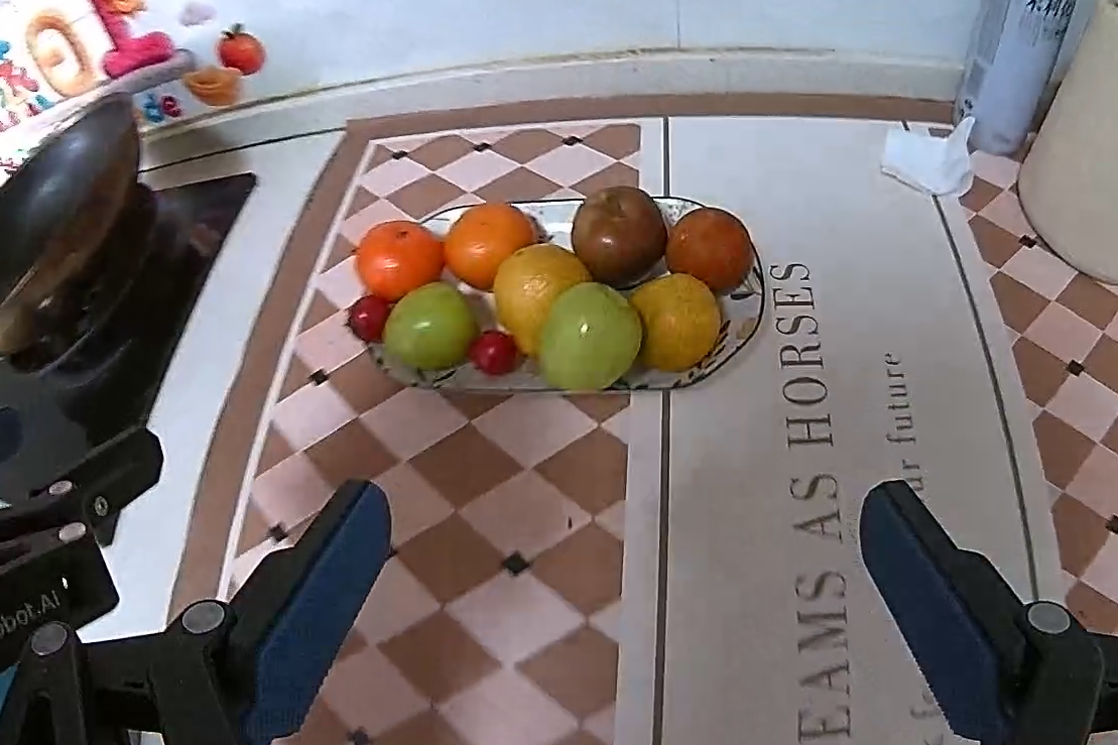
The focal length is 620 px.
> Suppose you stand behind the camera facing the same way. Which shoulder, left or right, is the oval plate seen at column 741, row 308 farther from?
left
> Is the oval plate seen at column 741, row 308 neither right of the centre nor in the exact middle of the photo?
no
